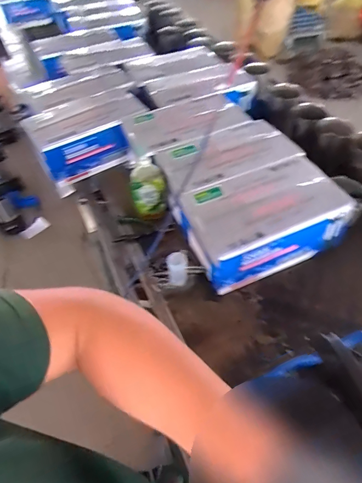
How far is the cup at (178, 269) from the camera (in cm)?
88.0
